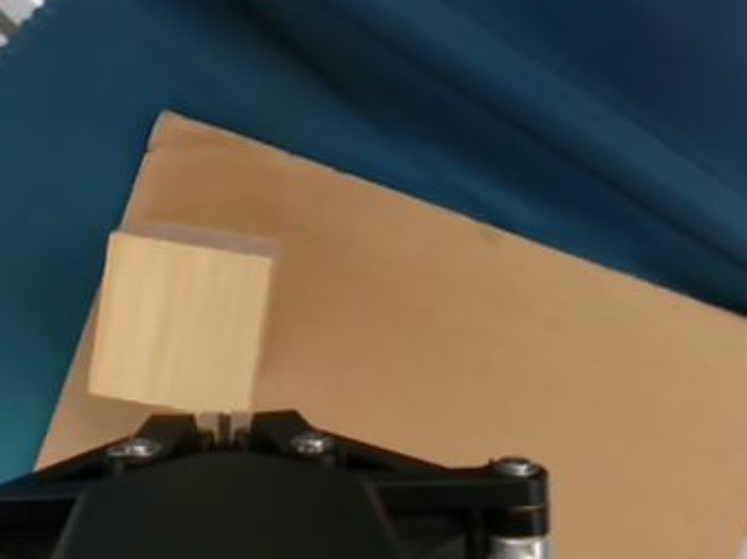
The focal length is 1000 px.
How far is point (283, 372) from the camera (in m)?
0.41
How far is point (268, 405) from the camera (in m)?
0.42
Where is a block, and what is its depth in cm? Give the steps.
Pixel: (186, 286)
Edges: (100, 304), (264, 330)
Apparent size = √((264 - 100)² + (330 - 304)²) = 166 px
Actual size ≈ 6.0 cm
Depth = focal length × actual size / apparent size = 1000 × 6.0 / 166 = 36.1 cm
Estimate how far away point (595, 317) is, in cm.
40.4
